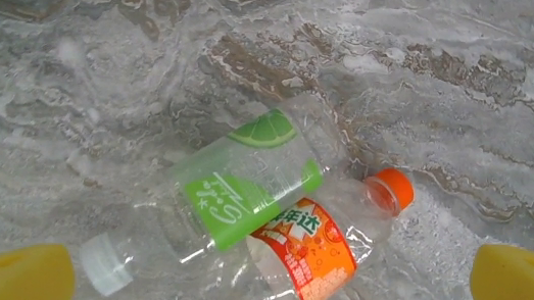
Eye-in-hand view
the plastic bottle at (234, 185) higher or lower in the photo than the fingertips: higher
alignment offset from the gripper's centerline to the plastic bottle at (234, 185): left by 2.0 centimeters / down by 5.8 centimeters
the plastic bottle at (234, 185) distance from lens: 22.1 centimeters
